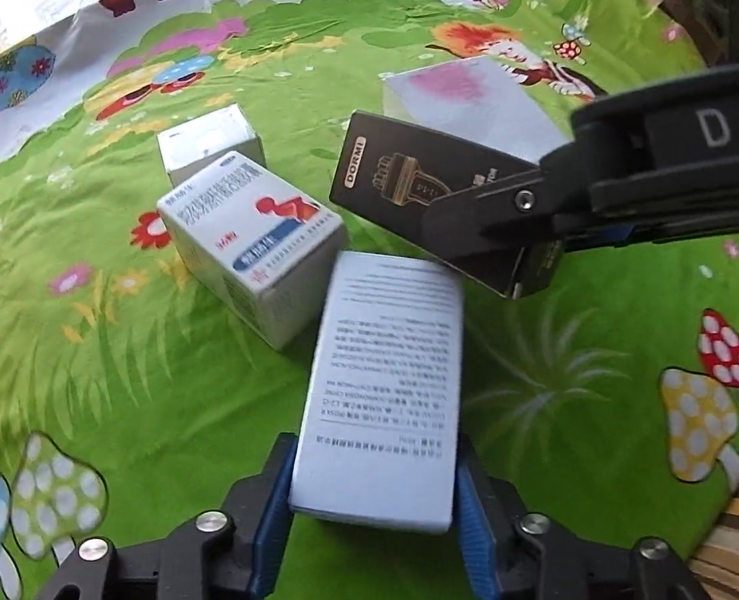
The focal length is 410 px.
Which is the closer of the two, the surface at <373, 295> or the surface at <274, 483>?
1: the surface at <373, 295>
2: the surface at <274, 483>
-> 2: the surface at <274, 483>
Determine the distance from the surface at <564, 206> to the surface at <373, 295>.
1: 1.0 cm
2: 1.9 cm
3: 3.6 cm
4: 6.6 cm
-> 4: 6.6 cm
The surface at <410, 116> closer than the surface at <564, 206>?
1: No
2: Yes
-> 1: No
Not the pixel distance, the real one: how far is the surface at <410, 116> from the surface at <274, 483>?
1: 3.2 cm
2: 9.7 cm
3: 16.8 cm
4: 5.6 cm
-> 3: 16.8 cm
